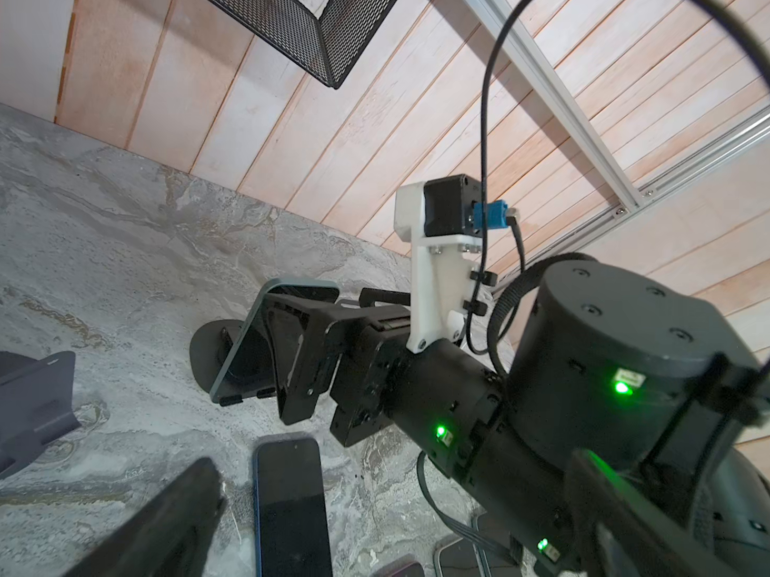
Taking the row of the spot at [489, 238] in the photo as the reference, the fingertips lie below it.
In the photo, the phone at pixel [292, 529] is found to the left of the gripper.
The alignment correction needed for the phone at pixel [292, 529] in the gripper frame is 4 inches to the left and 11 inches down.
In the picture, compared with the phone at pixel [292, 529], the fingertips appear higher.
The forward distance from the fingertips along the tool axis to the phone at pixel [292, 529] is 5 inches.
